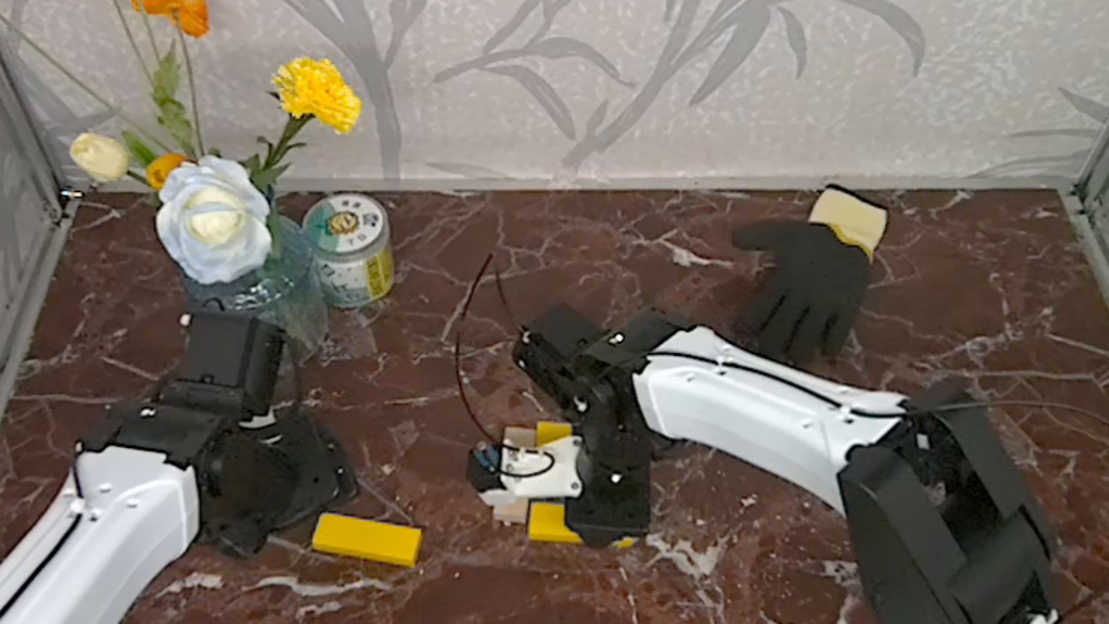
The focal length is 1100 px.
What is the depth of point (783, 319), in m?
1.106
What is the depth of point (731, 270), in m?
1.163
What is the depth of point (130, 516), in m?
0.556
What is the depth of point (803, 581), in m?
0.939
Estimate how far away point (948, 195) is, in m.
1.245
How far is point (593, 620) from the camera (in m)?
0.917
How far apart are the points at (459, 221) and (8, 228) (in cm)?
49.5
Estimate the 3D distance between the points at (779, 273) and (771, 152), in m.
0.171
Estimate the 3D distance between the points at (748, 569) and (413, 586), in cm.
28.9
